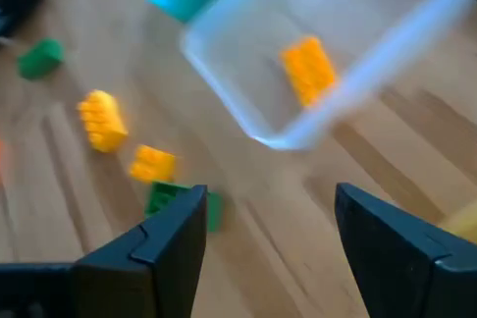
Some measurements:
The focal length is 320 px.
* **sideways offset of the green block @ column 43, row 58 from fingertips (cm; count right as positive):** -28.5
* **the small yellow block @ column 97, row 108 side-to-side offset from the gripper axis (cm; count right as positive):** -17.1
* **the green block @ column 43, row 58 along-axis offset from fingertips (cm):** 34.6
* **EE-frame vertical error the green block @ column 43, row 58 (cm; count down as positive):** -1.2
* **end effector to the small yellow block @ column 97, row 108 axial (cm):** 24.0
